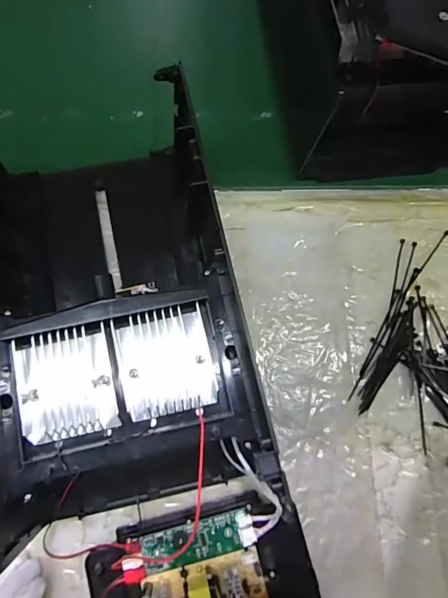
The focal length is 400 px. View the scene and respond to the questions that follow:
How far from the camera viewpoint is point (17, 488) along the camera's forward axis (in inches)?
10.96

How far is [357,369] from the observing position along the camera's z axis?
1.383ft

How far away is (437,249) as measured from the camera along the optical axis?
1.497ft

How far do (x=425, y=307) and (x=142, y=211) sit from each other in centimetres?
31.4

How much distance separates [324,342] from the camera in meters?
0.424

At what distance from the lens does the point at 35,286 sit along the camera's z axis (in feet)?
1.290

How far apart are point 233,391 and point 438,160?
14.99 inches

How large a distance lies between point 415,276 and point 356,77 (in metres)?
0.210

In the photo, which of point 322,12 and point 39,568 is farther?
point 322,12

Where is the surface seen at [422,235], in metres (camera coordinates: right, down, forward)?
(0.214, -0.070, 0.457)

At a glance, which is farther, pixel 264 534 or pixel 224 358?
pixel 264 534

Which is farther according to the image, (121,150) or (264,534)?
(121,150)

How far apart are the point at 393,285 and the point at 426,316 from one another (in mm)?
44

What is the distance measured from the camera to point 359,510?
0.395 meters

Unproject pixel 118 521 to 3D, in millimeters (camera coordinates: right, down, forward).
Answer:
(-98, 204, 370)

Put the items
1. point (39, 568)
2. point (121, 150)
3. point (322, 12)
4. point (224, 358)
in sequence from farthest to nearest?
1. point (121, 150)
2. point (322, 12)
3. point (39, 568)
4. point (224, 358)

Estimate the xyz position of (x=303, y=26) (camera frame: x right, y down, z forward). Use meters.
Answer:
(0.081, -0.281, 0.412)

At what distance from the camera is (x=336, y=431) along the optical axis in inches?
16.09

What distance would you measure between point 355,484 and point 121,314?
0.281 m

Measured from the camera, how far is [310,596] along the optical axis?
1.179 feet

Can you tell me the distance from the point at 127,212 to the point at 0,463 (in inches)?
10.48

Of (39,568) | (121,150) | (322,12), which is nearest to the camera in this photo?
(39,568)

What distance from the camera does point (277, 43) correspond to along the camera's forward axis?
0.464 m
